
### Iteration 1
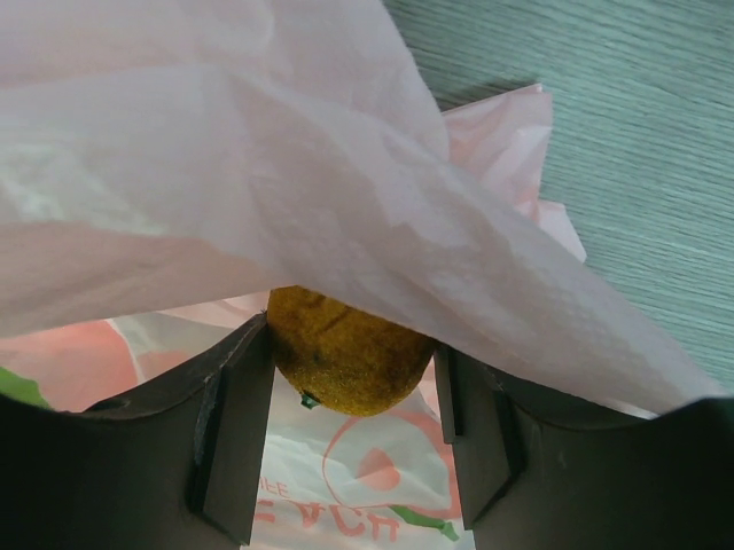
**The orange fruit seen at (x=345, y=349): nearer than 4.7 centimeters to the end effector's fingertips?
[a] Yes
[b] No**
a


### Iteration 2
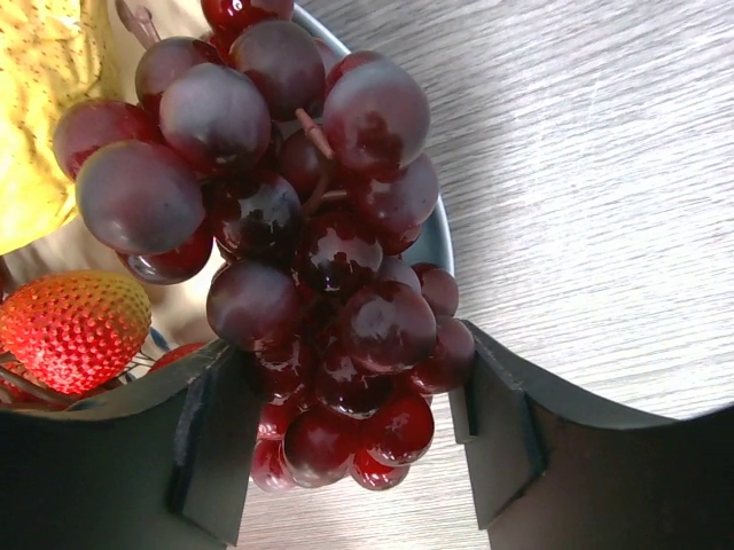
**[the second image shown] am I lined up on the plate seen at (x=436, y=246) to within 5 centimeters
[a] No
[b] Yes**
b

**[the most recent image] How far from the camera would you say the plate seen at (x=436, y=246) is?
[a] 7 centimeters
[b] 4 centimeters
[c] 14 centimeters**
c

